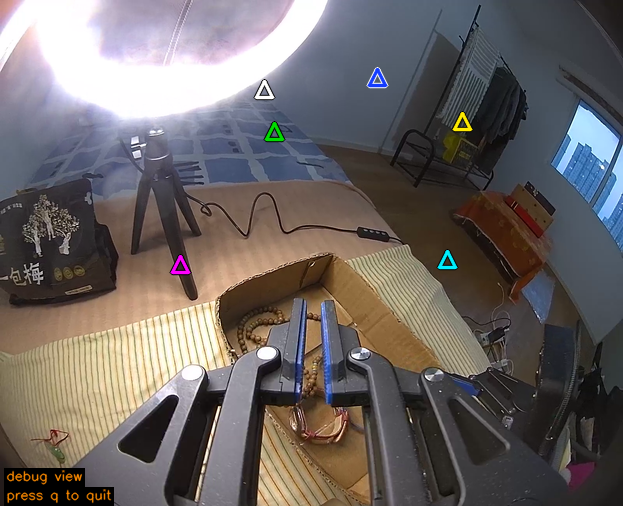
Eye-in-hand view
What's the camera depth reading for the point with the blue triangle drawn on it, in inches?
56.8 inches.
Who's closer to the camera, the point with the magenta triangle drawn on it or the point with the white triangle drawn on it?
The point with the magenta triangle drawn on it.
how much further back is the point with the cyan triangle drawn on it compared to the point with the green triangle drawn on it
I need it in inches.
12.2 inches.
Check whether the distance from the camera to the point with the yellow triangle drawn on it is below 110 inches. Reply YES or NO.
YES.
